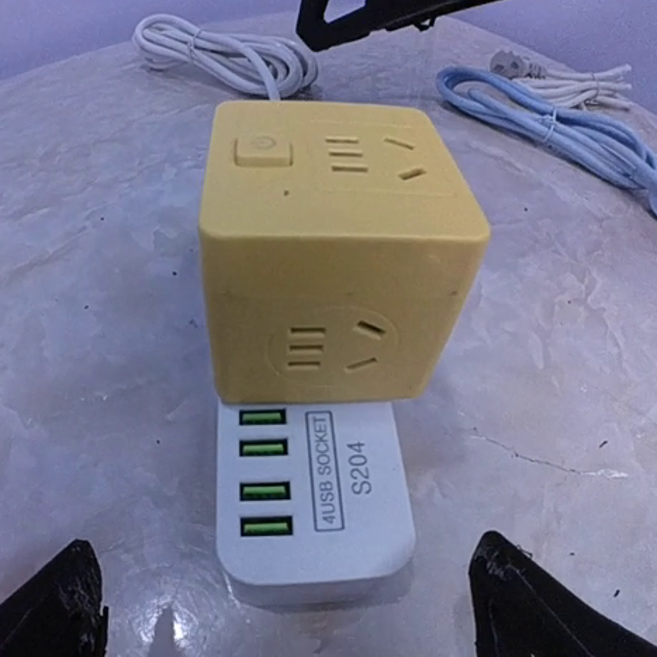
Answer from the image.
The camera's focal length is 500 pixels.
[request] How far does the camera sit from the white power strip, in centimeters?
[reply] 11.3 cm.
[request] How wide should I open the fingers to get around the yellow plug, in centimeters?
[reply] 5.5 cm.
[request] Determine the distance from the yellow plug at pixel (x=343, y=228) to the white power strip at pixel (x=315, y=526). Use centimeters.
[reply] 7.0 cm.
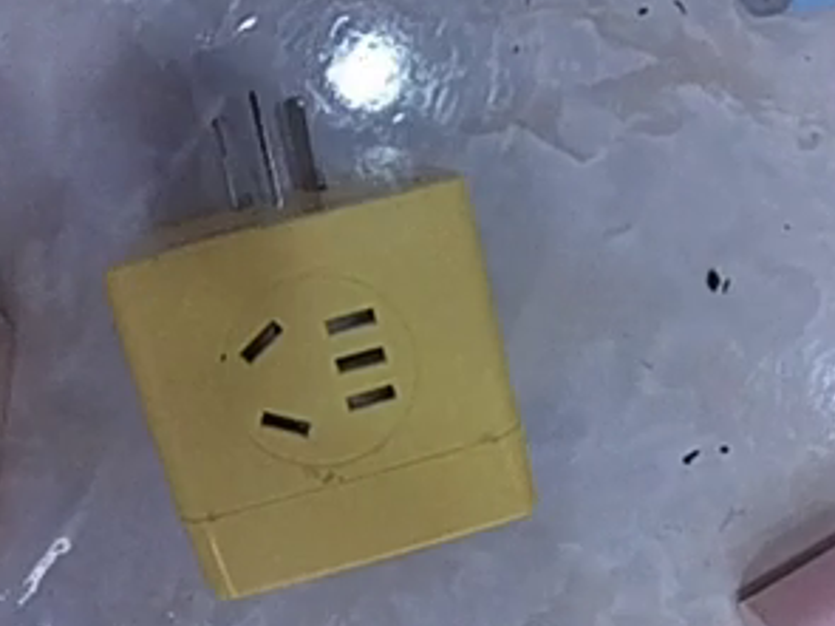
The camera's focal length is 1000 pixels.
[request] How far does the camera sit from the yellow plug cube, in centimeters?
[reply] 15.0 cm.
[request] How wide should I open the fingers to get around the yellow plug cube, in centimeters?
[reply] 5.7 cm.
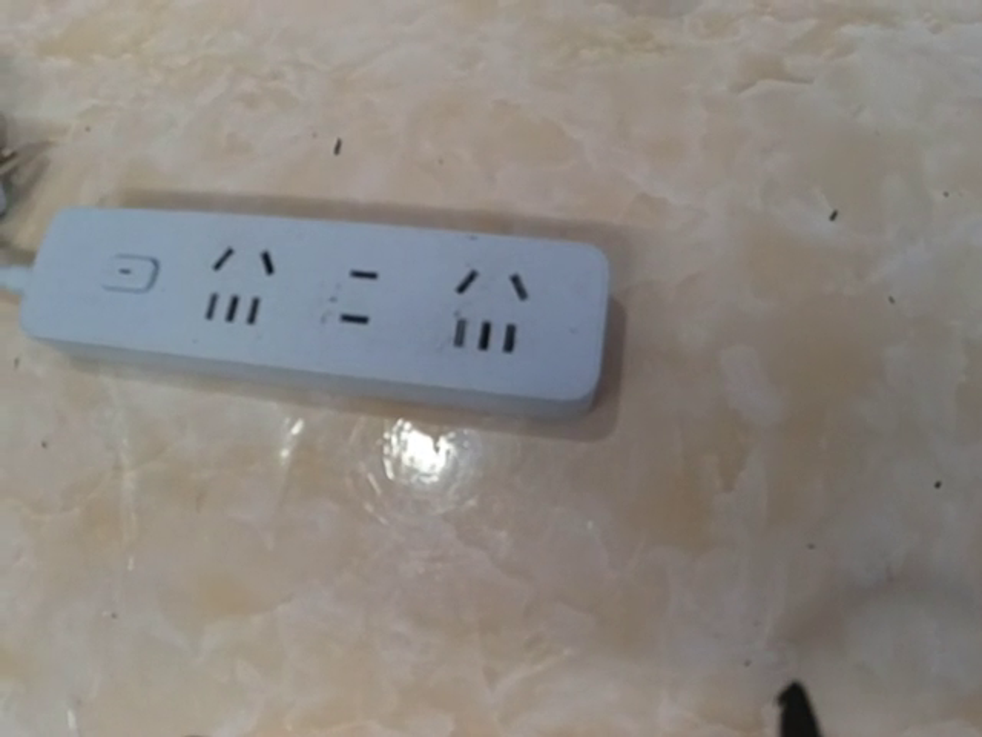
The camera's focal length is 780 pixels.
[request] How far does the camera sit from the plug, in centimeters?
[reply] 19.9 cm.
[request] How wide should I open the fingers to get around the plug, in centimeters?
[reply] 4.6 cm.
